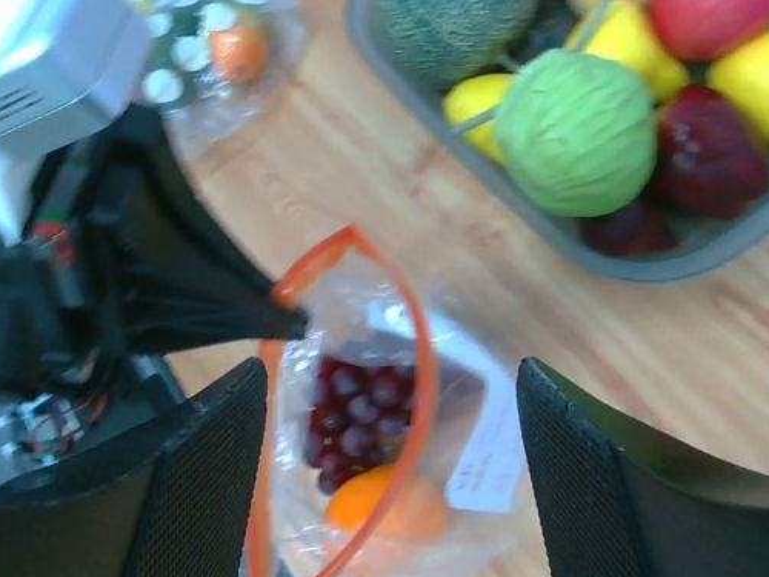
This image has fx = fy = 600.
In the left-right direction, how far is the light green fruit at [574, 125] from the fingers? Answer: The left/right gap between the gripper fingers and the light green fruit at [574, 125] measures 9.4 cm right.
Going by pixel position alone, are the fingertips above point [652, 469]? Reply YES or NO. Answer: YES.
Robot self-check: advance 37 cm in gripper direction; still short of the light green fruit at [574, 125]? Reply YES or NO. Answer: NO
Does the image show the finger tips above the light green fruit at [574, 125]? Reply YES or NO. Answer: NO.
